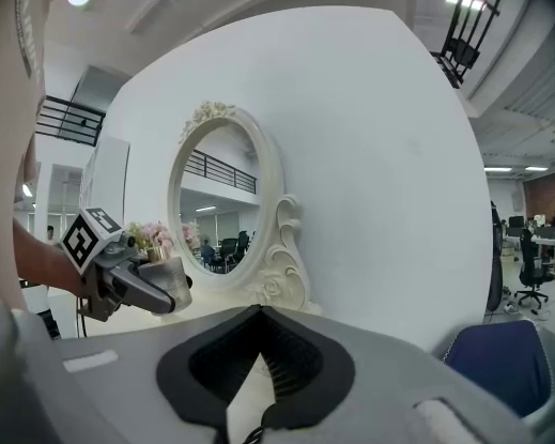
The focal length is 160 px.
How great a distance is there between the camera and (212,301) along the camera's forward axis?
0.49 metres

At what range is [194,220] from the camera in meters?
0.64

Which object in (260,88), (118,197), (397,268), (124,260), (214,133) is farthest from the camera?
(118,197)

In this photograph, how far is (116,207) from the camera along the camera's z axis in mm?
893

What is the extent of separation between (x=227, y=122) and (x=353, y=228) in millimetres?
525

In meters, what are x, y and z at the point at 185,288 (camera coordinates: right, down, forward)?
(-0.132, 0.096, 0.201)

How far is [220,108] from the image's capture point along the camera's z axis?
0.48 m

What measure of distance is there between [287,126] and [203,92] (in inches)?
18.87

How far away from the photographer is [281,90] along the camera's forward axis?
449 millimetres

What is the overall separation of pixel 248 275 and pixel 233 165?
37.7cm

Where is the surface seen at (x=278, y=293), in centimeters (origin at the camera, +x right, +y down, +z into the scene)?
(0.5, 18.1, 38.9)

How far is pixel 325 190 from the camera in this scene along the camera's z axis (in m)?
0.41

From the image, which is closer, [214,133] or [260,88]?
[260,88]

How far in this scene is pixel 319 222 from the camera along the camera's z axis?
0.42 m

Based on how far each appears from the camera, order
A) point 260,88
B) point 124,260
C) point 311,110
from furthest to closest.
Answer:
point 260,88 → point 311,110 → point 124,260

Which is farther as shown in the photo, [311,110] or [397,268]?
[311,110]

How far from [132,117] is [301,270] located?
1.76 metres

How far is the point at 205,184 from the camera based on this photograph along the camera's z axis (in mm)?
610

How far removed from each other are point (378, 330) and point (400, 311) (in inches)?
2.98

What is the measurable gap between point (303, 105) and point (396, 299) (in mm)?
587

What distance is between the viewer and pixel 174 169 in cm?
61.3

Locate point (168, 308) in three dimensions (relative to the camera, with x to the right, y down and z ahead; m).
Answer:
(-0.119, 0.096, 0.142)
